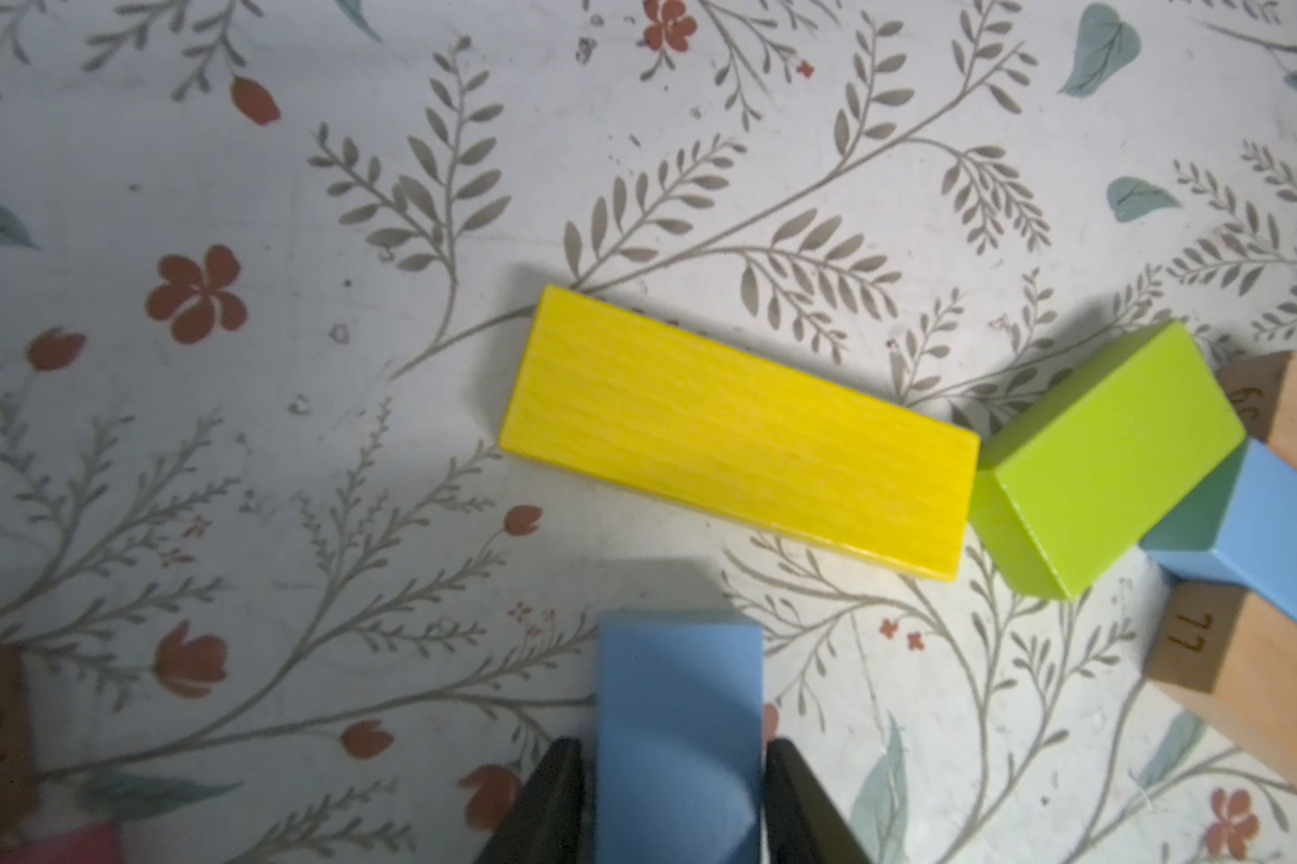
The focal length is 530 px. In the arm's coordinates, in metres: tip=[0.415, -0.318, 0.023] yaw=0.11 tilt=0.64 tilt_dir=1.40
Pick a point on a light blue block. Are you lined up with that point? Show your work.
Light blue block: at (682, 664)
Where the gripper would land, going straight down: (669, 762)
Gap right in the image: about 0.000 m
Gap up in the image: about 0.018 m
Image right, in the arm's axes = (cos(yaw), sin(yaw)) = (cos(0.11), sin(0.11)) = (0.994, 0.110)
Image up, in the arm's axes = (-sin(yaw), cos(yaw)) = (-0.110, 0.994)
Move = gap right * image right + gap up * image up = 0.000 * (0.994, 0.110) + 0.018 * (-0.110, 0.994) = (-0.002, 0.018) m
New position = tip + move = (0.415, -0.318) + (-0.002, 0.018) = (0.413, -0.300) m
Distance to move = sqrt((-0.002)^2 + 0.018^2) = 0.018 m
Lined up (within 0.02 m)? 0.018 < 0.02, so yes
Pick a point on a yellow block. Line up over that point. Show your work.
Yellow block: at (640, 404)
Where the gripper would land, going straight down: (669, 762)
Gap right in the image: about -0.007 m
Gap up in the image: about 0.060 m
Image right, in the arm's axes = (cos(yaw), sin(yaw)) = (cos(0.11), sin(0.11)) = (0.994, 0.110)
Image up, in the arm's axes = (-sin(yaw), cos(yaw)) = (-0.110, 0.994)
Move = gap right * image right + gap up * image up = -0.007 * (0.994, 0.110) + 0.060 * (-0.110, 0.994) = (-0.014, 0.059) m
New position = tip + move = (0.415, -0.318) + (-0.014, 0.059) = (0.401, -0.259) m
Distance to move = sqrt((-0.014)^2 + 0.059^2) = 0.061 m
Lined up before the move (within 0.02 m)? 0.061 >= 0.02, so no
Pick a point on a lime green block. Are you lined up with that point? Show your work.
Lime green block: at (1124, 437)
Where the gripper would land, going straight down: (669, 762)
Gap right in the image: about 0.096 m
Gap up in the image: about 0.058 m
Image right, in the arm's axes = (cos(yaw), sin(yaw)) = (cos(0.11), sin(0.11)) = (0.994, 0.110)
Image up, in the arm's axes = (-sin(yaw), cos(yaw)) = (-0.110, 0.994)
Move = gap right * image right + gap up * image up = 0.096 * (0.994, 0.110) + 0.058 * (-0.110, 0.994) = (0.089, 0.068) m
New position = tip + move = (0.415, -0.318) + (0.089, 0.068) = (0.504, -0.250) m
Distance to move = sqrt(0.089^2 + 0.068^2) = 0.112 m
Lined up (within 0.02 m)? 0.112 >= 0.02, so no
